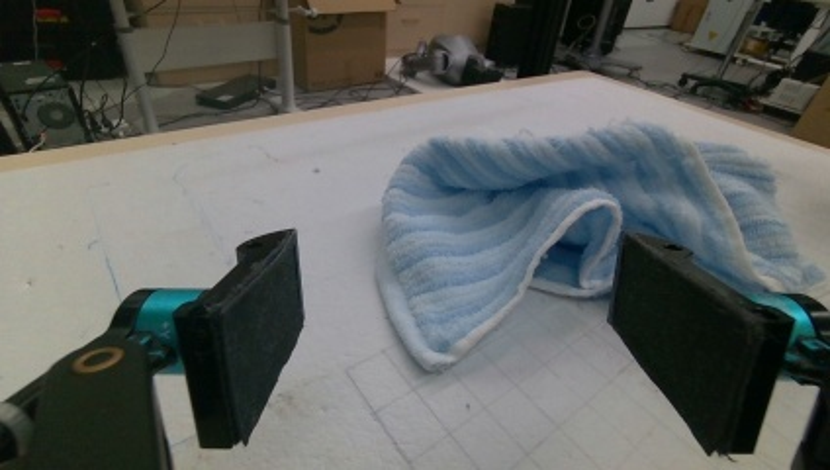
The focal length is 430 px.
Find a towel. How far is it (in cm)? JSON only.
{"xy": [547, 243], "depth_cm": 21.3}
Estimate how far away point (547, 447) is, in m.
0.166
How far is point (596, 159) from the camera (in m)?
0.242
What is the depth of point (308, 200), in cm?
29.5
